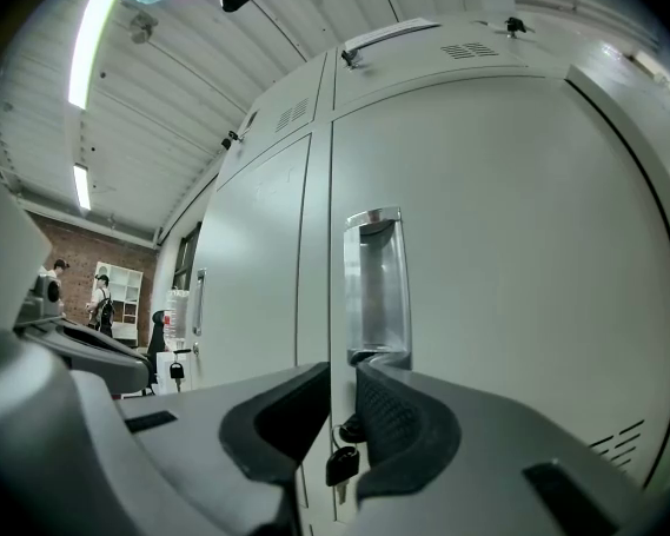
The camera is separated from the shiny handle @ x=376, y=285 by 10.8 cm.
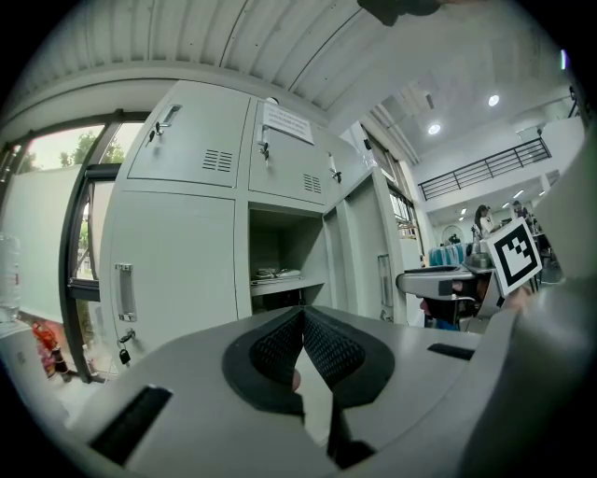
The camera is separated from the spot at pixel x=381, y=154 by 382.4 cm.
